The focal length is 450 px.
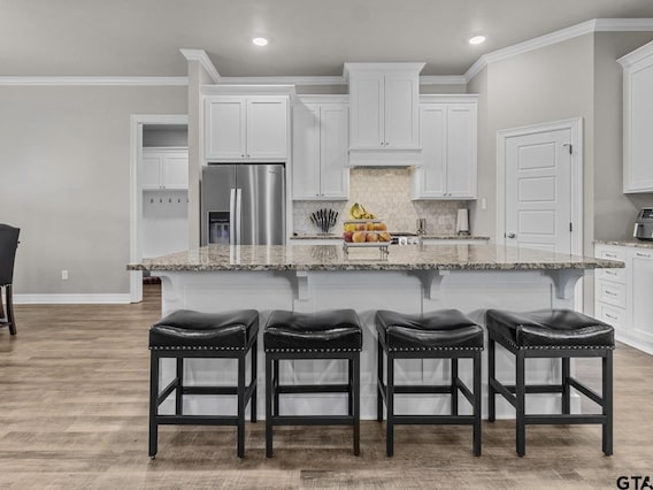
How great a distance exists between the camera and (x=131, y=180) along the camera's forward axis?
574 centimetres

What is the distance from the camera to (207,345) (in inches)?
73.8

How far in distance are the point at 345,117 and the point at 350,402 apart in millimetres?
3817

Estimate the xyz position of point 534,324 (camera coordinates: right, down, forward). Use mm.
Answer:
(885, 341, 1928)

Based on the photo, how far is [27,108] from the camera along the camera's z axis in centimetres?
569

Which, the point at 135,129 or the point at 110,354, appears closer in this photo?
the point at 110,354

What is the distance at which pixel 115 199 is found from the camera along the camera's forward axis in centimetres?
576

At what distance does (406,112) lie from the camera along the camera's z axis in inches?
200

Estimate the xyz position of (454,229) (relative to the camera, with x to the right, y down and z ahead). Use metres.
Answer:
(1.62, -0.20, 5.70)

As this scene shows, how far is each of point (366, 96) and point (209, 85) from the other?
174 cm

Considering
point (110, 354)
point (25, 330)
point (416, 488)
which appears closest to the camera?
point (416, 488)

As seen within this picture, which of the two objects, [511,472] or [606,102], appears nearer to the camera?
[511,472]

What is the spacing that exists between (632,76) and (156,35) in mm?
4414

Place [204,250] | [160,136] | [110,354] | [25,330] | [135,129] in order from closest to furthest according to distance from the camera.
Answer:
[204,250] → [110,354] → [25,330] → [135,129] → [160,136]

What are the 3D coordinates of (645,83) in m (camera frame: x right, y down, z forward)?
(2.71, -1.37, 3.85)

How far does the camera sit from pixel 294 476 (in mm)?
1830

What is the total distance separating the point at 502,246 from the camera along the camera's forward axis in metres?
2.97

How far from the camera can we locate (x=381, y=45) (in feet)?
15.2

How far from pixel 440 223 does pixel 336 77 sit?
2232 mm

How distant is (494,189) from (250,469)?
161 inches

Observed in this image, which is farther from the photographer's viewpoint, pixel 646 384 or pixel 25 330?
pixel 25 330

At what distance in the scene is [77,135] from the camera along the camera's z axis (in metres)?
5.73

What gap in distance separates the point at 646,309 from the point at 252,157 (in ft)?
12.8
